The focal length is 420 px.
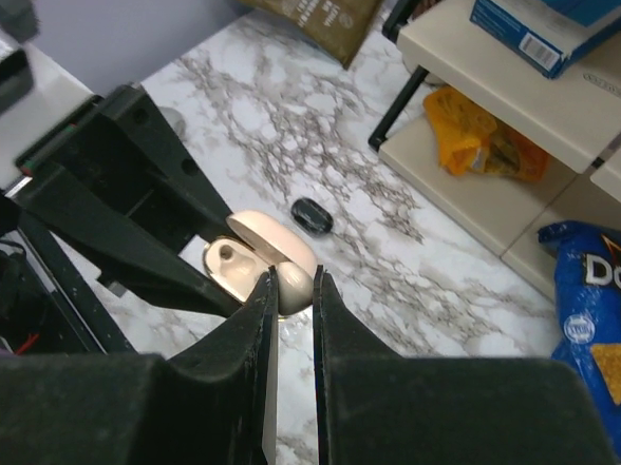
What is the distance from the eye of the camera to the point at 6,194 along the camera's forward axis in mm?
175

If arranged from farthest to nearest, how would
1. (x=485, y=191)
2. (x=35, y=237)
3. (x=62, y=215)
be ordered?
(x=35, y=237)
(x=485, y=191)
(x=62, y=215)

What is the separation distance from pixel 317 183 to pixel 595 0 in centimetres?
38.8

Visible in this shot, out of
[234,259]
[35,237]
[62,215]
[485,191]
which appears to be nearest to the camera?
[62,215]

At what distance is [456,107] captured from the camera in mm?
559

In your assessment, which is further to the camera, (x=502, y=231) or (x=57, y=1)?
(x=57, y=1)

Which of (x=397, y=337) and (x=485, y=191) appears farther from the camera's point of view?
(x=485, y=191)

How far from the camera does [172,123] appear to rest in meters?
0.663

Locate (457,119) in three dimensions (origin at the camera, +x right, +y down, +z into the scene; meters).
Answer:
(0.199, -0.152, 0.552)

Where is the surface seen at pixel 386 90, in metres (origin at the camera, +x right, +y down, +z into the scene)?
(0.129, -0.242, 0.699)

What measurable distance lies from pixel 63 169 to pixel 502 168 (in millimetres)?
540

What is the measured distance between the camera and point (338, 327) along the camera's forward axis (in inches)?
3.67

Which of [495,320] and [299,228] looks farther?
[299,228]

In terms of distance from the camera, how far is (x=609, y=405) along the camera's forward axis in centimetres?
42.6

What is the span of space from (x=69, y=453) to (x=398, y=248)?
0.565 metres

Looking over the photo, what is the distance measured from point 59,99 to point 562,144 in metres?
0.386

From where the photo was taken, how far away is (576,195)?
1.867 feet

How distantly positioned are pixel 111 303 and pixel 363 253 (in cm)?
35.2

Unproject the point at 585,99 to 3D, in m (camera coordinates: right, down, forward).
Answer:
(0.262, -0.126, 0.384)

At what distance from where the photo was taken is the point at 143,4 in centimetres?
68.2

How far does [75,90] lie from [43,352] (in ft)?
1.561

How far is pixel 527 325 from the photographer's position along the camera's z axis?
20.66 inches

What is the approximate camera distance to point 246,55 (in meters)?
0.750
